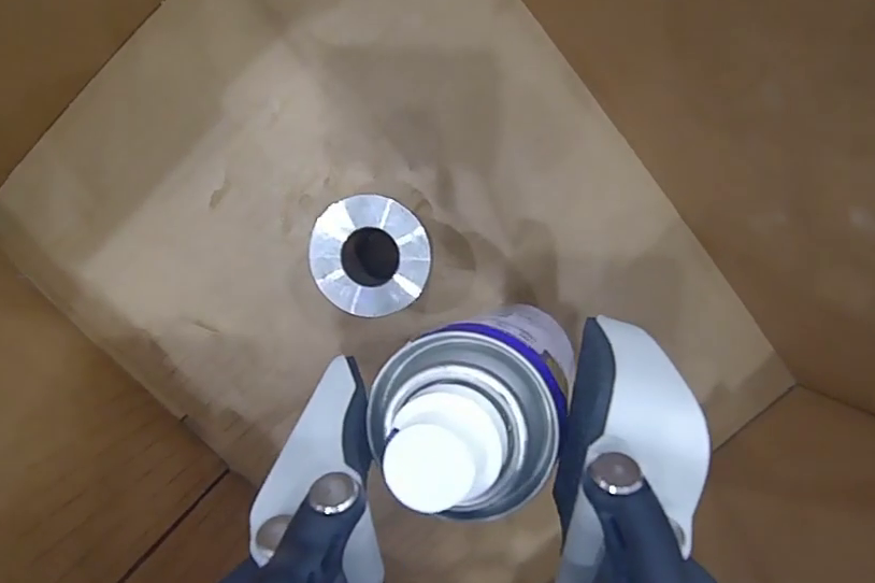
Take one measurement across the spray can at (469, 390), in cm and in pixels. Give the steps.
Real size ≈ 4.1 cm
Endpoints: (448, 325), (510, 512)
Apparent size = √((510 - 448)² + (512 - 325)²) = 197 px
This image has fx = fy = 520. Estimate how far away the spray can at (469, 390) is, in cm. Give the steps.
Depth = focal length × real size / apparent size = 520 × 4.1 / 197 = 10.8 cm
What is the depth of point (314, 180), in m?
0.206
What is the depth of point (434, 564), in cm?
24.4
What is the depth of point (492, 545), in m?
0.245
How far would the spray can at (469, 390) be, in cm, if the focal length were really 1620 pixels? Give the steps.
Depth = focal length × real size / apparent size = 1620 × 4.1 / 197 = 33.7 cm
